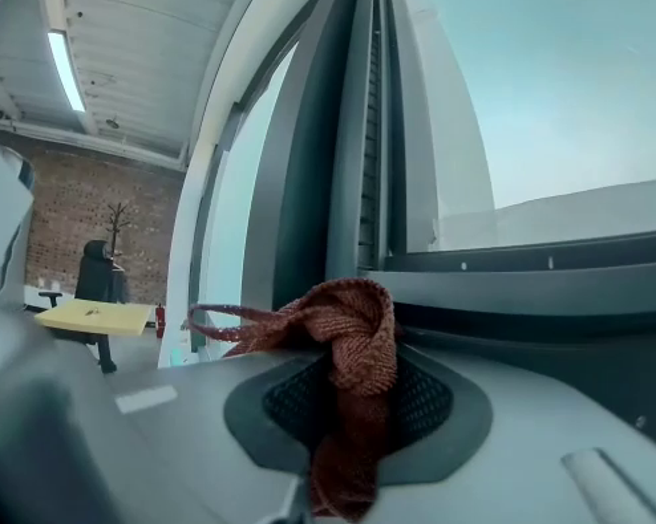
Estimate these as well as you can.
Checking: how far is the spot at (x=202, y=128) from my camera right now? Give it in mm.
~1904 millimeters
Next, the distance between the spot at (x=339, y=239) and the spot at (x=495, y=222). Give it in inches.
~5 inches
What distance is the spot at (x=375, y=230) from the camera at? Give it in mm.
~118 millimeters
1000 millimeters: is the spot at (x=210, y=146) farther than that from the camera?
Yep
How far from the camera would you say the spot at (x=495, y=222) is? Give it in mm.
~114 millimeters
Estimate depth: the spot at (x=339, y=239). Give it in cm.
~12 centimeters
